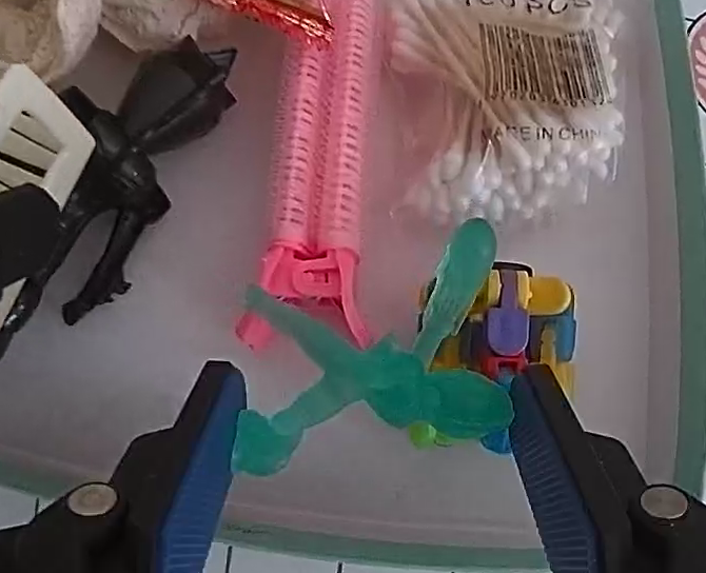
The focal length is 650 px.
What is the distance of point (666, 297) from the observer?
159 mm

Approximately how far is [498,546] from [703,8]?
0.191 meters

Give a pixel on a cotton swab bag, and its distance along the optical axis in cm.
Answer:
[515, 106], 14.8 cm

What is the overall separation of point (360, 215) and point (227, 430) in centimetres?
6.9

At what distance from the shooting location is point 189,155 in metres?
0.183

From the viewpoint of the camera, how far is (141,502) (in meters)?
0.080

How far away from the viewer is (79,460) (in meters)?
0.164

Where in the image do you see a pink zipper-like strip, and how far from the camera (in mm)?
(328, 137), 159 mm

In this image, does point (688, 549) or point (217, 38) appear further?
point (217, 38)

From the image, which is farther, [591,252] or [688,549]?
[591,252]

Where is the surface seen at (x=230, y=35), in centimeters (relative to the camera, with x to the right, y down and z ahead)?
(-3.9, -7.9, 19.2)

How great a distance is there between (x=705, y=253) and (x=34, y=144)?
153 mm

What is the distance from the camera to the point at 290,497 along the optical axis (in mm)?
160

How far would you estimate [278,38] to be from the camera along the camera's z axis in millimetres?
191

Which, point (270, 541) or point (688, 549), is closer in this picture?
point (688, 549)

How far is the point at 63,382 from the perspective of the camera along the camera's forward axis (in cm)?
16.9

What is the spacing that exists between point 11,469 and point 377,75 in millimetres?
140

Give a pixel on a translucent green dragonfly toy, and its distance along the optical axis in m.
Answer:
(401, 371), 0.124 m

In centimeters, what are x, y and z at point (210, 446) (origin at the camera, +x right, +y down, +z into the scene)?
(-2.2, 2.5, 9.7)

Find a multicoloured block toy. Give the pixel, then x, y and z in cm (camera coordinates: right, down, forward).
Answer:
(515,316), at (3.3, 0.7, 13.1)

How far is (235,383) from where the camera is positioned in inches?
4.38
